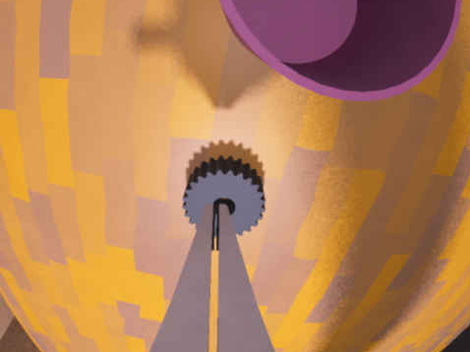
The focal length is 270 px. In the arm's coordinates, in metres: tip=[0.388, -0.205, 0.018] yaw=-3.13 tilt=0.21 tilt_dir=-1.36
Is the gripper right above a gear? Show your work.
Gear: at (225, 187)
Spot straight below the gripper: (221, 154)
Error right in the picture ≈ 0.004 m
Error up in the picture ≈ -0.013 m
Picture right, in the arm's axes = (cos(yaw), sin(yaw)) = (cos(-3.13), sin(-3.13)) = (-1.000, -0.012)
Picture up, in the arm's axes = (-sin(yaw), cos(yaw)) = (0.012, -1.000)
Move = error right × picture right + error up × picture up = 0.004 × (-1.000, -0.012) + (-0.013) × (0.012, -1.000) = (-0.004, 0.013) m
Target = tip + move = (0.388, -0.205) + (-0.004, 0.013) = (0.384, -0.192) m
Distance to move = √((-0.004)² + 0.013²) = 0.014 m
Lined up (within 0.02 m)? 0.014 < 0.02, so yes
